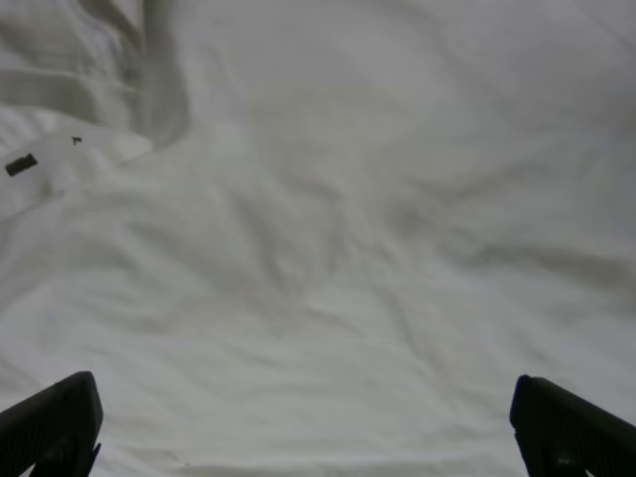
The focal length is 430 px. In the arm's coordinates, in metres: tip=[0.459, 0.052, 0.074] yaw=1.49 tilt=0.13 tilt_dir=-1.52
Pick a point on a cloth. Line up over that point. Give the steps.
Cloth: pixel (382, 206)
Spot straight below the gripper: (343, 235)
Offset right in the picture ~ 0.014 m
Offset up in the picture ~ 0.014 m
Picture right, in the arm's axes = (cos(yaw), sin(yaw)) = (cos(1.49), sin(1.49)) = (0.081, 0.997)
Picture up, in the arm's axes = (-sin(yaw), cos(yaw)) = (-0.997, 0.081)
Move = offset right * picture right + offset up * picture up = 0.014 * (0.081, 0.997) + 0.014 * (-0.997, 0.081) = (-0.013, 0.015) m
New position = tip + move = (0.459, 0.052) + (-0.013, 0.015) = (0.446, 0.067) m
Length of the move = sqrt((-0.013)**2 + 0.015**2) = 0.01985 m
Lined up already (within 0.02 m)? 0.01985 < 0.02, so yes
